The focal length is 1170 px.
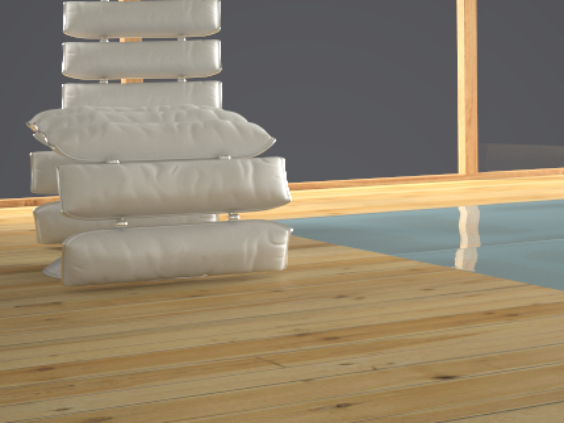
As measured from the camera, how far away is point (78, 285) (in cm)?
277

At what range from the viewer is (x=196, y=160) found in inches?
112

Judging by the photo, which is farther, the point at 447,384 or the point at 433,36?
the point at 433,36

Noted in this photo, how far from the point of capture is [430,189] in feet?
18.4

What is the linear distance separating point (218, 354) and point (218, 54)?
7.64ft

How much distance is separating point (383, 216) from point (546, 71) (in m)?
2.44

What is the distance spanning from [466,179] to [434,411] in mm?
4677

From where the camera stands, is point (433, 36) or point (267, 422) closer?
point (267, 422)

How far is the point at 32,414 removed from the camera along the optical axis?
5.51 ft

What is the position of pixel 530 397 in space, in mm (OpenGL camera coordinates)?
(364, -272, -1697)

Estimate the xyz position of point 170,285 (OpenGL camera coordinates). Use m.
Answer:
(-0.27, -0.18, -2.83)

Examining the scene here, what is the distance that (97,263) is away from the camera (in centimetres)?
274

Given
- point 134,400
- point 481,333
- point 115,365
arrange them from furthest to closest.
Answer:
point 481,333 > point 115,365 > point 134,400

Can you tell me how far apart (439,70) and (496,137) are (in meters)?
0.52

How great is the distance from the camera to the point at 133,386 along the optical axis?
71.9 inches

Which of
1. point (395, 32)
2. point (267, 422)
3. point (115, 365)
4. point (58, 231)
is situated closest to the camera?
point (267, 422)

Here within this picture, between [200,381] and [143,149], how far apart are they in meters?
1.13

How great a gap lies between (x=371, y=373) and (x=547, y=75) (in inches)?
192

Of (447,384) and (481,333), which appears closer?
(447,384)

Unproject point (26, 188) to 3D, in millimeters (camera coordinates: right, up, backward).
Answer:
(-1130, 102, -5206)

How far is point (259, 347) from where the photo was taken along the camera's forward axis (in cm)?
209

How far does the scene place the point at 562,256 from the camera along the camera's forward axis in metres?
3.17

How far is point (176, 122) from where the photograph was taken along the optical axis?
295 centimetres
